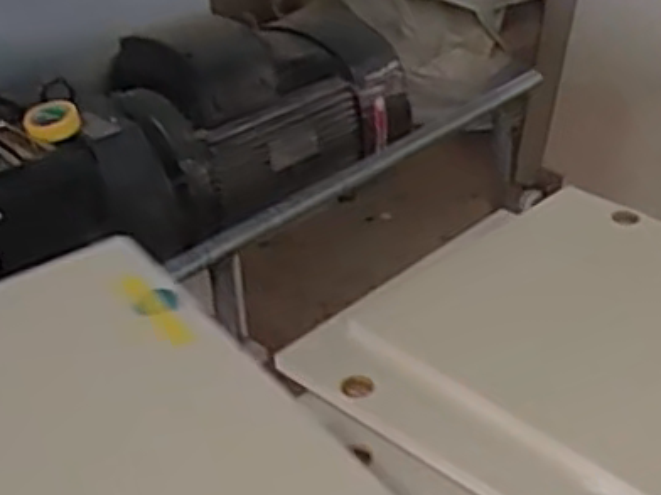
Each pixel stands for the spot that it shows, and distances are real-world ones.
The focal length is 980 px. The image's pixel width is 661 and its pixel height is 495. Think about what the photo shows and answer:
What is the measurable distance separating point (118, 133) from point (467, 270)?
420 mm

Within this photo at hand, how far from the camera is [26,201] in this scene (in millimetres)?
1013

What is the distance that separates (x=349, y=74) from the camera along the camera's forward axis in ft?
4.065

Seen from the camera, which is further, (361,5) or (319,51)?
(361,5)

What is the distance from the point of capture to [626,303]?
1073 millimetres

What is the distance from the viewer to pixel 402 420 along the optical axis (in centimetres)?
92.9

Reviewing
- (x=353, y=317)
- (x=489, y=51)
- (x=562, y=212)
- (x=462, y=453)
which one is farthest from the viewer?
(x=489, y=51)

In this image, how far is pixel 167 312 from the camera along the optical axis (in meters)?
0.708

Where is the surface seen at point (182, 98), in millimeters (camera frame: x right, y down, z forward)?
(-175, -177, 1165)

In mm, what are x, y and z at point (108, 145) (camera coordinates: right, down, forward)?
(-234, -108, 1041)

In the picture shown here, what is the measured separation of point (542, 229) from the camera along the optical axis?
1144 mm

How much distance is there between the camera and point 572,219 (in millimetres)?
1144

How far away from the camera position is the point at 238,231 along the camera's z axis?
1.028 metres

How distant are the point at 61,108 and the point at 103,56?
23.2cm

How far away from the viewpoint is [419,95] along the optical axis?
2.863 metres

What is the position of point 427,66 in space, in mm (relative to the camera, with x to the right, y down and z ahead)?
(281, -525, 2825)

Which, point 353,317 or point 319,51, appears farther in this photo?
point 319,51

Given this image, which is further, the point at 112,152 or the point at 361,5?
the point at 361,5

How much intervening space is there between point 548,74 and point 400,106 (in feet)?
4.858

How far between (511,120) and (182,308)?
200.5 centimetres

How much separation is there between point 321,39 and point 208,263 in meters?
0.392

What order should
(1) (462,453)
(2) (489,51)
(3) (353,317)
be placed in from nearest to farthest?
(1) (462,453) → (3) (353,317) → (2) (489,51)

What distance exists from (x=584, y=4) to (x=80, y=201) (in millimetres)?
1786
